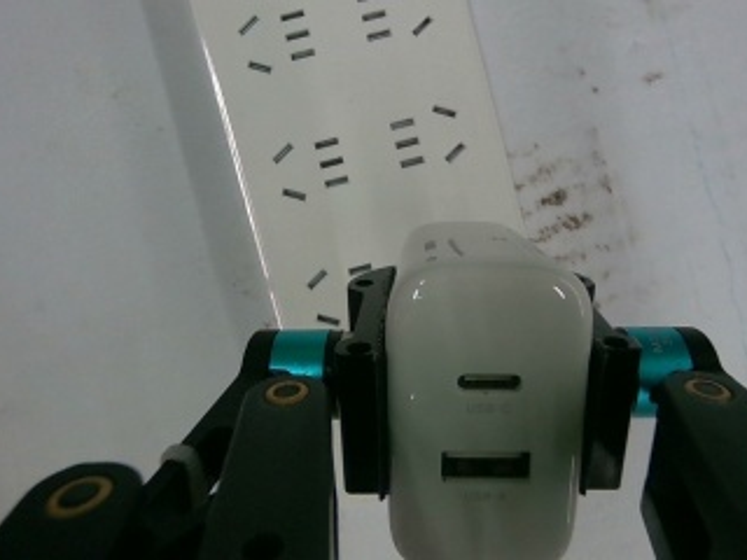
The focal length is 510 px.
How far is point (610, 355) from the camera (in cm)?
7.8
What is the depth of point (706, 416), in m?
0.066
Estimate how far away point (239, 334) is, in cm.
19.2
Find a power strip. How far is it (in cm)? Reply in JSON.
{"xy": [355, 141], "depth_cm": 16.3}
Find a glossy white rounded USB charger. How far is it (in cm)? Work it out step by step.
Position in the image: (486, 409)
Opposite edges: (388, 390), (587, 390)
Apparent size = 587 - 388 = 199 px
Actual size ≈ 3.0 cm
Depth = focal length * actual size / apparent size = 510 * 3.0 / 199 = 7.7 cm
